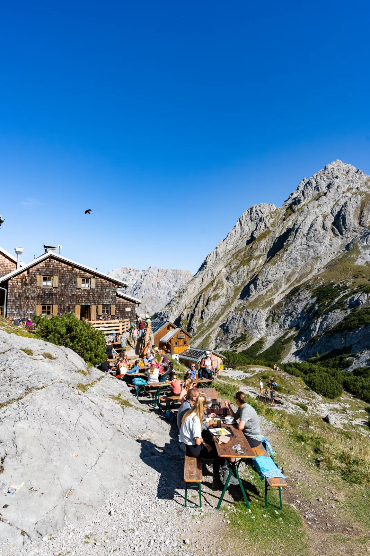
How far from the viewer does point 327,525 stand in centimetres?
636

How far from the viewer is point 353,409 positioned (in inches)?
1476

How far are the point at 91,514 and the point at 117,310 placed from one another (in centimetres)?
2434

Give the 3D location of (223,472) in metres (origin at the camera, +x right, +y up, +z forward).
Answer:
(0.96, -4.87, 7.39)

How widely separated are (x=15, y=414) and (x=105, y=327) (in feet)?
60.8

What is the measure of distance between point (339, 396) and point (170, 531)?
4284 centimetres

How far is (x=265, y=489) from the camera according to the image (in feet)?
21.6

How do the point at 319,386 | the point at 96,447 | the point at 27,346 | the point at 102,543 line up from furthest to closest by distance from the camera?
the point at 319,386
the point at 27,346
the point at 96,447
the point at 102,543

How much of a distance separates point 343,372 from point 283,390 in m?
31.2

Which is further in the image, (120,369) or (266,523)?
(120,369)

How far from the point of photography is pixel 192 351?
42.0 m

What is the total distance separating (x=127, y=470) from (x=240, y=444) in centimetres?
285

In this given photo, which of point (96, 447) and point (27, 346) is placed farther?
point (27, 346)

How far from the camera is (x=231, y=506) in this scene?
6.51m

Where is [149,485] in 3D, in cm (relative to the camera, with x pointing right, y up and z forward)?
(-84, -488, 697)

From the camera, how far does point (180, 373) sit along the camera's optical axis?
19.7m

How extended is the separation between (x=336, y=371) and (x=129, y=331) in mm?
41939

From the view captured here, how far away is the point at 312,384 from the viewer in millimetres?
42469

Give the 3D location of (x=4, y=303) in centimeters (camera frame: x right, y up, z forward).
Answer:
(-1520, -218, 2489)

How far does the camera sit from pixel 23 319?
80.7 feet

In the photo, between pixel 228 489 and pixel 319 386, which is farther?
pixel 319 386

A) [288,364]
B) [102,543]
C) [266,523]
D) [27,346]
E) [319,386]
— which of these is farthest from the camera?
[288,364]

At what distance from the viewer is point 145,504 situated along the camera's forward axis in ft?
20.6
